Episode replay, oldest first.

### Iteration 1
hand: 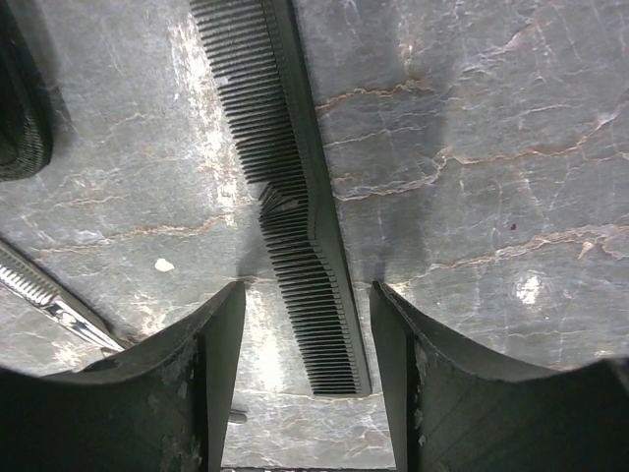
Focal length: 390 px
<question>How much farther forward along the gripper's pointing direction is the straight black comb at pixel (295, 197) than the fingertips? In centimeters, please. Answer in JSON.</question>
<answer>{"value_cm": 1.5}</answer>

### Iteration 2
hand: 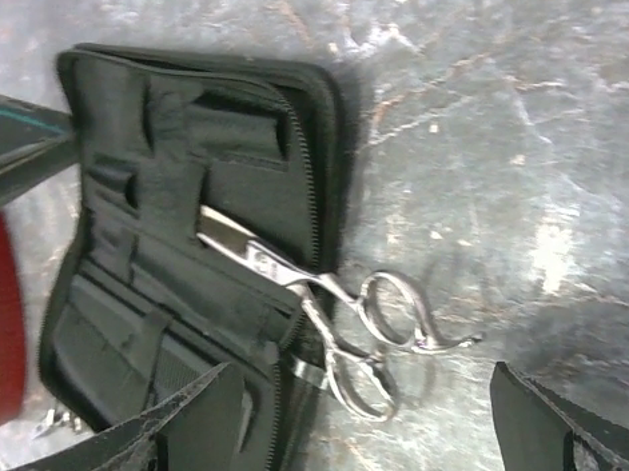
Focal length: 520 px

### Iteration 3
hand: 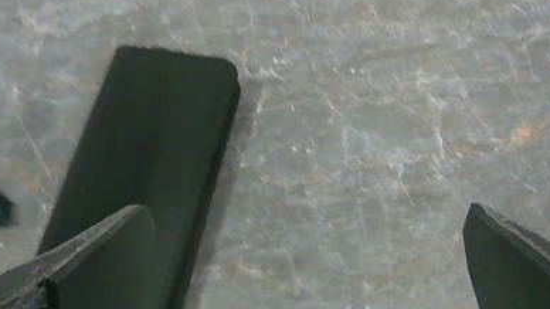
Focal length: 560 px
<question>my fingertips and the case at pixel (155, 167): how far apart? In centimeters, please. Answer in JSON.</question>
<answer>{"value_cm": 26.3}</answer>
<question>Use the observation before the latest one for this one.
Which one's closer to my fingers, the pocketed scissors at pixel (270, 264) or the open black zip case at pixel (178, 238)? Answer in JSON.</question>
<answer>{"value": "pocketed scissors"}</answer>
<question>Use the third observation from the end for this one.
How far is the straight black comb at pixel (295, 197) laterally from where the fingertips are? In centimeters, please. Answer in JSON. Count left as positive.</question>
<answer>{"left_cm": 0.4}</answer>
